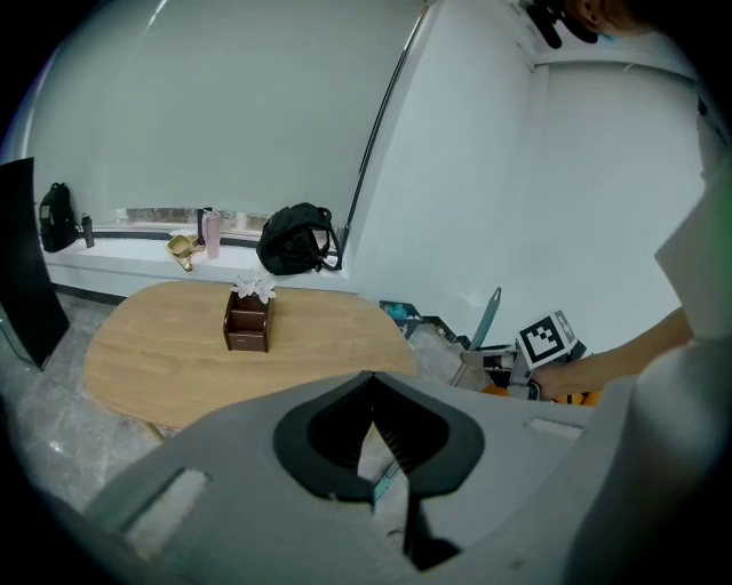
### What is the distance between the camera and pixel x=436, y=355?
47.7 inches

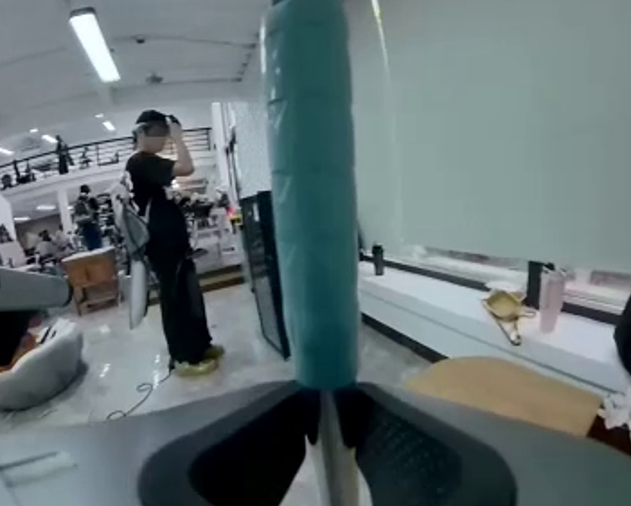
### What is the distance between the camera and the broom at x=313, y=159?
2.7 inches

